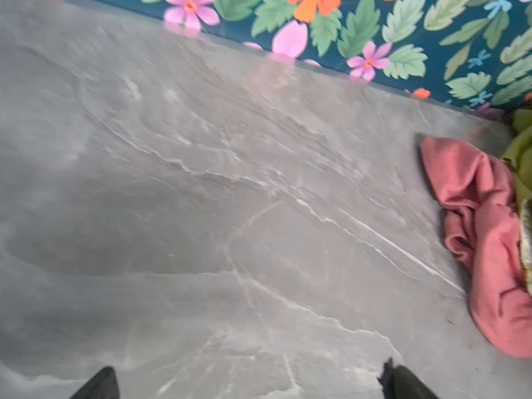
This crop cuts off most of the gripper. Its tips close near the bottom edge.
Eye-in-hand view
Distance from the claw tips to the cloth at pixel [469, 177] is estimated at 354 mm.
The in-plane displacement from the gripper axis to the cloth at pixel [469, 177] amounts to 244 mm to the right and 30 mm down.
